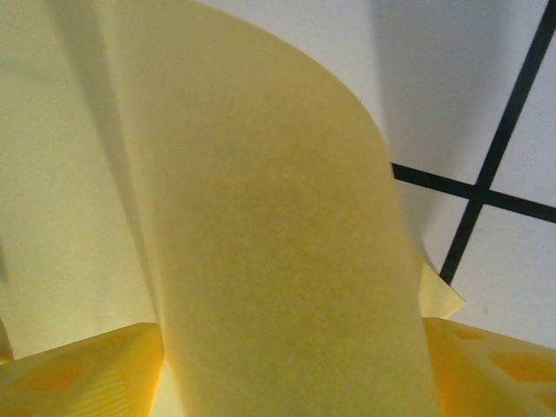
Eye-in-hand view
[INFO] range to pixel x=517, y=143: 0.086m
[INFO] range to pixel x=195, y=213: 0.096m
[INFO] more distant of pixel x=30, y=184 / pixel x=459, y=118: Pixel x=30, y=184
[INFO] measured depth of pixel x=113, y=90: 0.102m
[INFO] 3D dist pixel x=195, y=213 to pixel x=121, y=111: 0.039m
